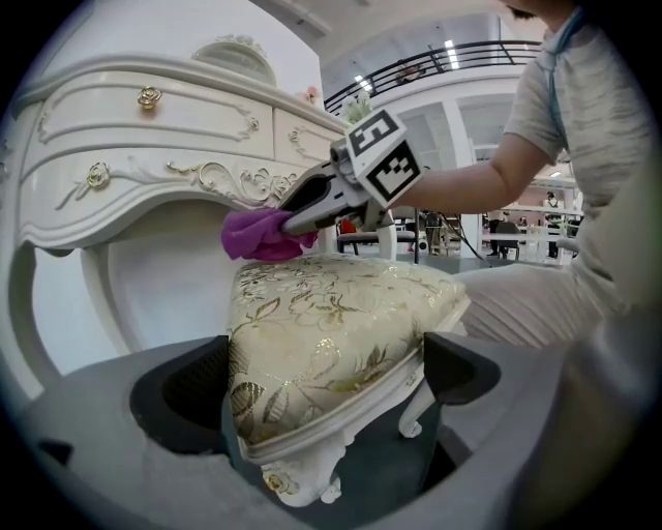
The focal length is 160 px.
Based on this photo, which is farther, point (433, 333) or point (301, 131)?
point (301, 131)

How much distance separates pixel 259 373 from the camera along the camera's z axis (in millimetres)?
63

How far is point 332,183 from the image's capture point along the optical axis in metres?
0.189

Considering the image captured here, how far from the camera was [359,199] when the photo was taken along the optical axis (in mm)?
163

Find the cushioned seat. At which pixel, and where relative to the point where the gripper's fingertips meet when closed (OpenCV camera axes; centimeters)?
(331, 311), offset (-0.7, -2.1, -0.8)

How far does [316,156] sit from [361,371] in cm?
36.5

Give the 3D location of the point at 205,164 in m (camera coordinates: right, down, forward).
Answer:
(-0.162, -0.128, 0.152)

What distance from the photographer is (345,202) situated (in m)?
0.173

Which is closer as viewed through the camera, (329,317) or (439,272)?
(329,317)

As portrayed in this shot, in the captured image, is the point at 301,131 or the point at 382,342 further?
the point at 301,131

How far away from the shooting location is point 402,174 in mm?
142

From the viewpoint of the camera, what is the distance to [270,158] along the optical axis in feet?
0.753

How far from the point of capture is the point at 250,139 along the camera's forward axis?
197 millimetres

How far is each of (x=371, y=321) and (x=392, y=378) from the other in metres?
0.040

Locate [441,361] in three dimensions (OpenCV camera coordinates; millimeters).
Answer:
(70, 62, 76)

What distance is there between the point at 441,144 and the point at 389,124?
426.0cm

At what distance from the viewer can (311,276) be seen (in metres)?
0.174

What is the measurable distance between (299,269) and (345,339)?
0.463 ft
